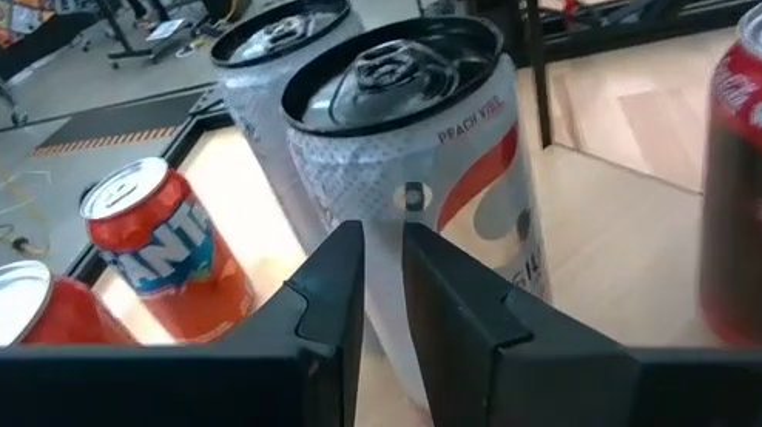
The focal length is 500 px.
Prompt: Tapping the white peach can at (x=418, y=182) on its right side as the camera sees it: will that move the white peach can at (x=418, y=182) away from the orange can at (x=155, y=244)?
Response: no

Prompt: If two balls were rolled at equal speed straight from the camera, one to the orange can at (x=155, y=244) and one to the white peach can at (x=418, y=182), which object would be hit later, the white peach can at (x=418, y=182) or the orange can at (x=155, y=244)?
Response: the orange can

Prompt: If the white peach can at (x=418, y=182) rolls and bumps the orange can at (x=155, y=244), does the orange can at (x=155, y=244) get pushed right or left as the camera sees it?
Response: left

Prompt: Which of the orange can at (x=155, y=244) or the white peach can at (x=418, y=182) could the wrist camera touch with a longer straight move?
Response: the orange can

